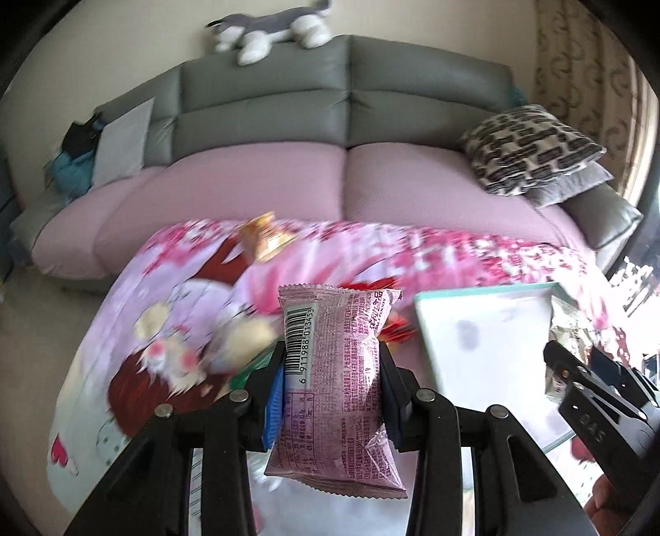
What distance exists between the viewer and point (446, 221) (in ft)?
1.486

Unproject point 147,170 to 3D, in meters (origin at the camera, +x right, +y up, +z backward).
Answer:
(-0.803, 0.501, -0.828)

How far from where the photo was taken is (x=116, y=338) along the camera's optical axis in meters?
0.264

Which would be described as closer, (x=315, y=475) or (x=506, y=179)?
(x=315, y=475)

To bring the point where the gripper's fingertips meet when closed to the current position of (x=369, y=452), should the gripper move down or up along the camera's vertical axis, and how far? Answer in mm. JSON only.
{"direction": "down", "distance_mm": 26}

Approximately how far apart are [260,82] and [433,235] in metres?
0.919

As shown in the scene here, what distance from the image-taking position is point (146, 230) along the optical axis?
1.678ft

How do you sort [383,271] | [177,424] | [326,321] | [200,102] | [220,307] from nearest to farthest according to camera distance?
[177,424], [326,321], [220,307], [383,271], [200,102]

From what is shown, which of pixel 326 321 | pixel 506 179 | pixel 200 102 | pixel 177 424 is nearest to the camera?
pixel 177 424

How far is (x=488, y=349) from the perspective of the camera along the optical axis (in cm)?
26.0

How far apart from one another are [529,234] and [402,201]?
1.021 feet

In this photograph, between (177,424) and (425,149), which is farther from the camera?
(425,149)

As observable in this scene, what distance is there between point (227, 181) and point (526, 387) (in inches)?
29.50

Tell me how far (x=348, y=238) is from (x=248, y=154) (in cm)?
57.3

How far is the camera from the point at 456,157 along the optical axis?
27.03 inches

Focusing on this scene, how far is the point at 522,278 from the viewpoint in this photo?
1.116 feet

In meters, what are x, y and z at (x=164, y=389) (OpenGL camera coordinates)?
(-0.191, -0.123, -0.231)

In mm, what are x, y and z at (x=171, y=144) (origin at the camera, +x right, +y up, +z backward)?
(-718, 635, -865)

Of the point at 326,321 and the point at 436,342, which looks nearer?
the point at 326,321

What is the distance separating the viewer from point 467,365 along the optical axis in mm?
250

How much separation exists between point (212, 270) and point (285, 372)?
0.303 m

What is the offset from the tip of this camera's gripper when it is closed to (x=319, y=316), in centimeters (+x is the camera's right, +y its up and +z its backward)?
(-0.4, 2.1, 2.2)

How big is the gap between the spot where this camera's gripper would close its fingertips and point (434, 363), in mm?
152

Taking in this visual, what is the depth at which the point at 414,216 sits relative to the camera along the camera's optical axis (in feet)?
1.525

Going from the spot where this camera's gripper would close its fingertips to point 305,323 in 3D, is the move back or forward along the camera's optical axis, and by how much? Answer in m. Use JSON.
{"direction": "back", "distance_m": 0.023}

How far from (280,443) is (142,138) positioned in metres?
1.312

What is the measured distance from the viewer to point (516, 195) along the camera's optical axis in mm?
511
